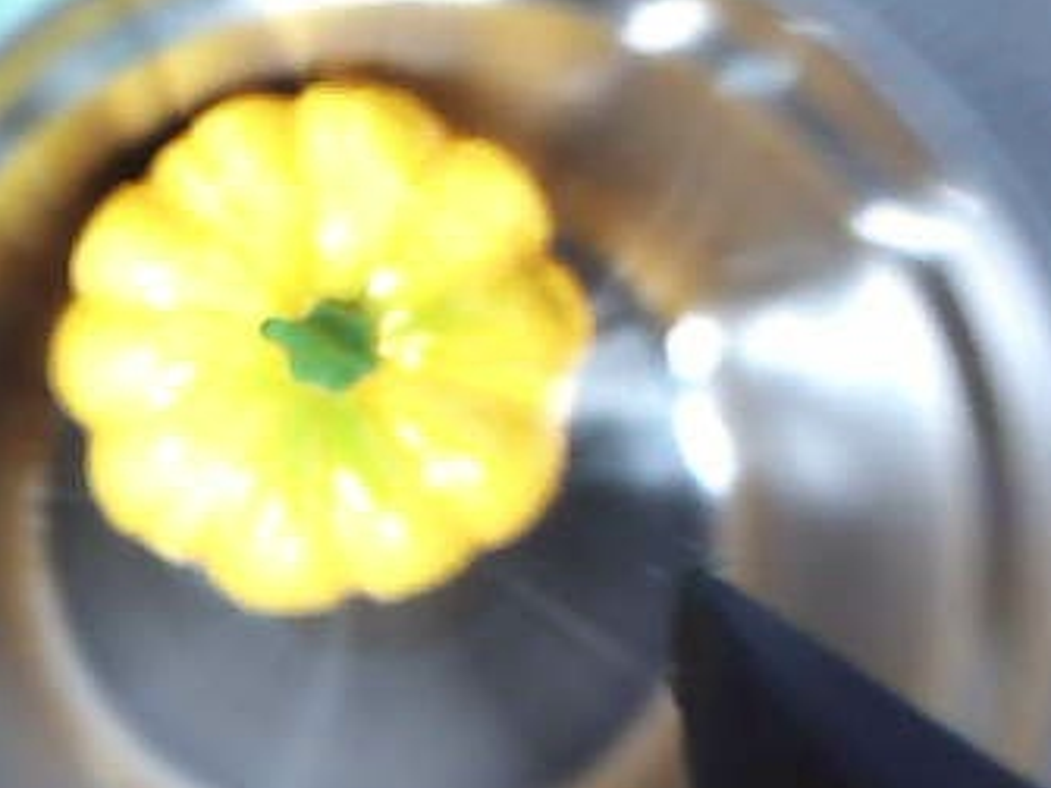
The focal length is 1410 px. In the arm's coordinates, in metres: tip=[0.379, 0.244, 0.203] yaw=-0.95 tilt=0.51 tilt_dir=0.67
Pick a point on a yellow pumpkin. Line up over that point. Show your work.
Yellow pumpkin: at (321, 337)
Going straight down, the gripper lands at: (336, 570)
Offset right in the picture: about -0.002 m
Offset up in the picture: about 0.031 m
Picture right, in the arm's axes = (cos(yaw), sin(yaw)) = (cos(-0.95), sin(-0.95)) = (0.582, -0.813)
Picture up, in the arm's axes = (-sin(yaw), cos(yaw)) = (0.813, 0.582)
Move = offset right * picture right + offset up * picture up = -0.002 * (0.582, -0.813) + 0.031 * (0.813, 0.582) = (0.024, 0.020) m
New position = tip + move = (0.379, 0.244) + (0.024, 0.020) = (0.403, 0.264) m
Distance to move = sqrt(0.024^2 + 0.020^2) = 0.031 m
Lined up before the move (within 0.02 m)? 0.031 >= 0.02, so no
